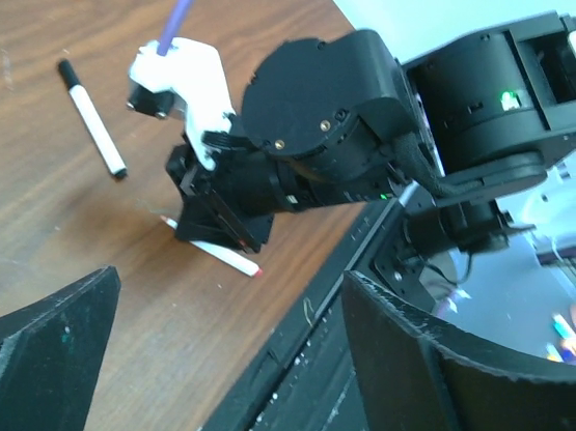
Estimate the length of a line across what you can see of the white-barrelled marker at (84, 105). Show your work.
Physical size ≈ 12.4 cm
Edge pixels: (60, 60), (122, 177)
Apparent size = √((122 − 60)² + (177 − 60)²) = 132 px
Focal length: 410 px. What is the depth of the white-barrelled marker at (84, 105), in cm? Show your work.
Depth = focal length × physical size ÷ apparent size = 410 × 12.4 ÷ 132 = 38.5 cm
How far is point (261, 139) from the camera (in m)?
0.185
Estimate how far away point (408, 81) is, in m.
0.225
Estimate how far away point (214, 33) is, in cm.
49.6
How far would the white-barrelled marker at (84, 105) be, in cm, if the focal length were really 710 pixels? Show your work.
Depth = focal length × physical size ÷ apparent size = 710 × 12.4 ÷ 132 = 66.7 cm
